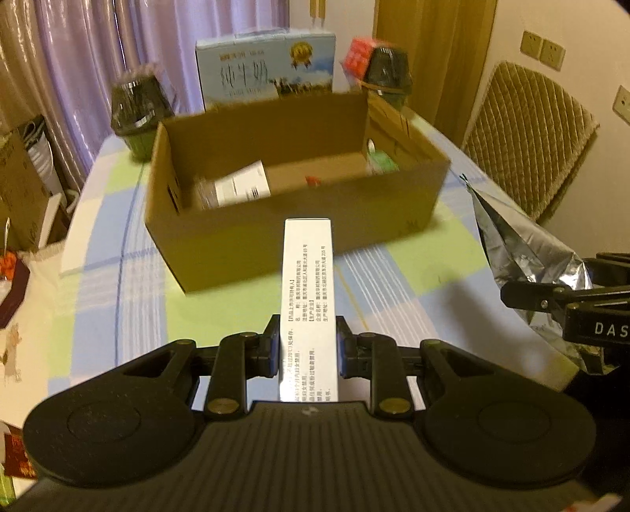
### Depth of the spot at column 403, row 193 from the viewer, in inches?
The depth is 12.6 in.

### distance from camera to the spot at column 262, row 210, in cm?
Around 27.0 cm.

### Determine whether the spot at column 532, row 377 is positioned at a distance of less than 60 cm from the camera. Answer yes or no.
yes

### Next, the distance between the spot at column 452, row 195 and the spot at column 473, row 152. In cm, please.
Around 65.2 cm.

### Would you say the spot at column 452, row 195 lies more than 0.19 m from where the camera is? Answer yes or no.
yes

